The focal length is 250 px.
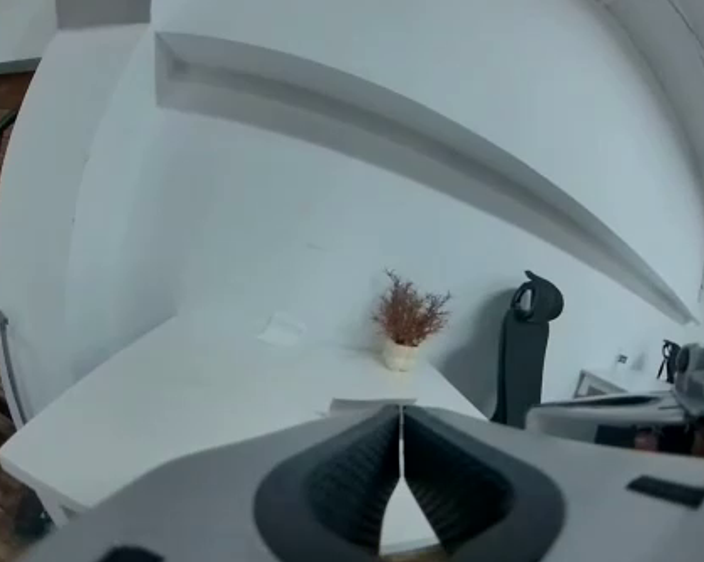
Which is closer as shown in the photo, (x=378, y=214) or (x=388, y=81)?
(x=388, y=81)

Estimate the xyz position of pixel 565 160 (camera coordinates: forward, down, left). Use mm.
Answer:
(669, -453, -751)

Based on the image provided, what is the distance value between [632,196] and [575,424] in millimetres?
1549

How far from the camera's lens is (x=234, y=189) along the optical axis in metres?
0.670

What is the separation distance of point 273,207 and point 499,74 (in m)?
0.808

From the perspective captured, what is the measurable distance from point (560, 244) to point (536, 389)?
0.653 metres

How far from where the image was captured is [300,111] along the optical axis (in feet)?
2.176

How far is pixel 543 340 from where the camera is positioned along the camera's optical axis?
2.733 feet

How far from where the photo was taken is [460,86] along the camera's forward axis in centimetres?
57.3

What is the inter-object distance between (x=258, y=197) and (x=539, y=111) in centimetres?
95.4

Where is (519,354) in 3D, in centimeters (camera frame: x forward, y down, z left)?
(68.7, 24.2, -53.2)

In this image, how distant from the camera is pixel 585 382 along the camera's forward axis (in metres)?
1.031

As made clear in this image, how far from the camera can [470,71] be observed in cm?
56.9

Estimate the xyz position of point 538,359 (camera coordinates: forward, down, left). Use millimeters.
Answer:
(803, 316, -719)

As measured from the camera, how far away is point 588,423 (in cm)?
9.3

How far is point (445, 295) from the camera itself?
0.820 metres

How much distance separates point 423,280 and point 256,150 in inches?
24.82

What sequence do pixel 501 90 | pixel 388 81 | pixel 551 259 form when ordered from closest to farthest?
pixel 388 81, pixel 501 90, pixel 551 259

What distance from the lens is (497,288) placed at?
85.8cm

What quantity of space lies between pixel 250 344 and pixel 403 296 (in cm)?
43.6

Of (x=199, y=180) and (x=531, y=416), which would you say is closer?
(x=531, y=416)

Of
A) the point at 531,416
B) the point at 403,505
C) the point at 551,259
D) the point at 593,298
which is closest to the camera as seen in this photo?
the point at 531,416
